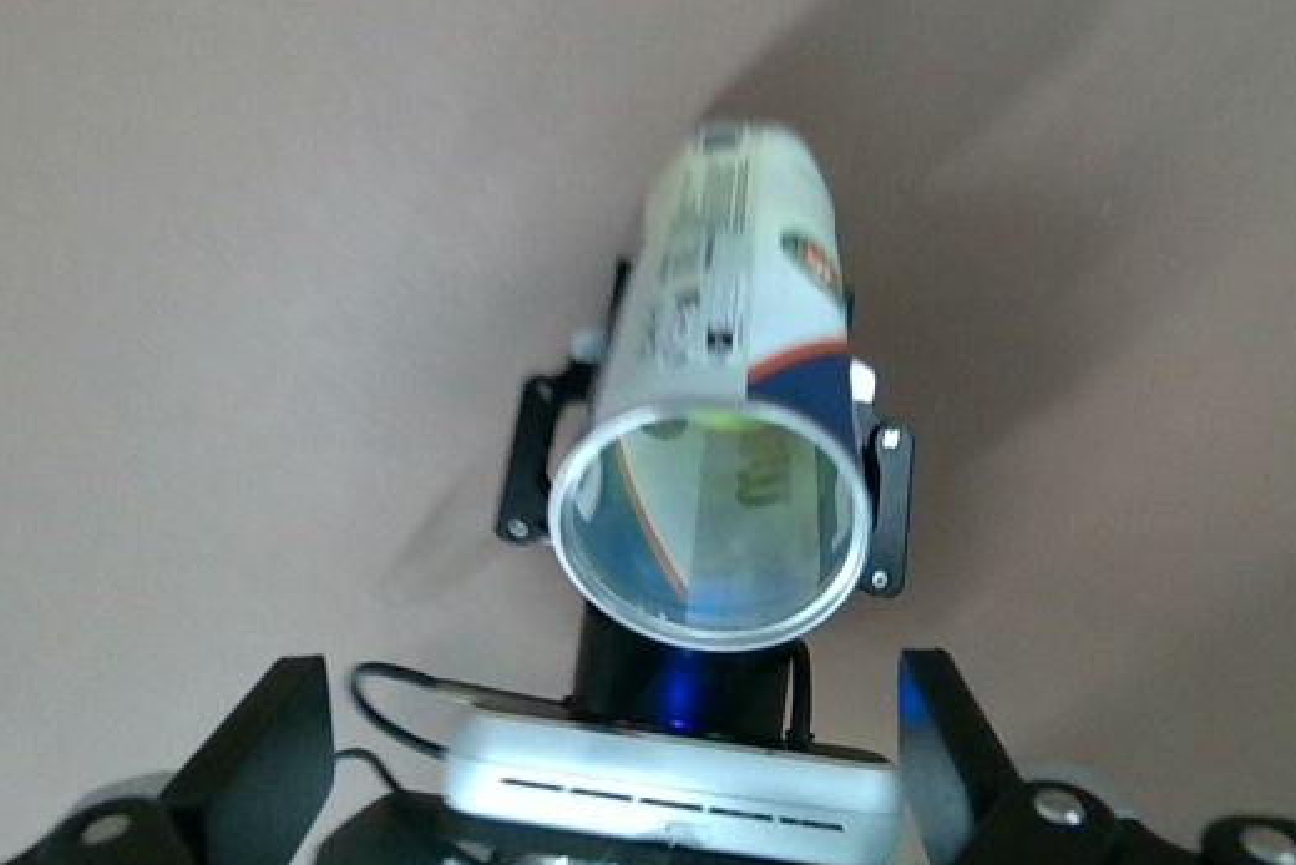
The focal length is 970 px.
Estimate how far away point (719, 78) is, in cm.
38.8
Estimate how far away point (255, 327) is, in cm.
45.4
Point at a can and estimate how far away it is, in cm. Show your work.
Position in the image: (738, 400)
Endpoints: (592, 404), (849, 372)
Size in pixels = √((849 − 592)² + (404 − 372)²) = 259 px
True size ≈ 6.1 cm
Depth = focal length × true size / size in pixels = 970 × 6.1 / 259 = 22.8 cm
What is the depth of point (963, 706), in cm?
12.9
